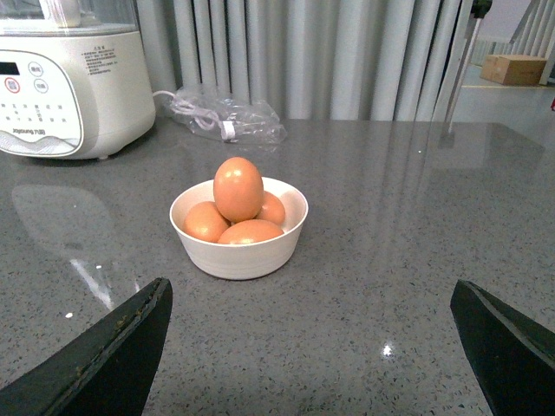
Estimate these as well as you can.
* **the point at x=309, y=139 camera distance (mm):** 604
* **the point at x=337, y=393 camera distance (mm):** 206
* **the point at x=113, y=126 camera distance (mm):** 479
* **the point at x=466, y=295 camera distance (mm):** 95
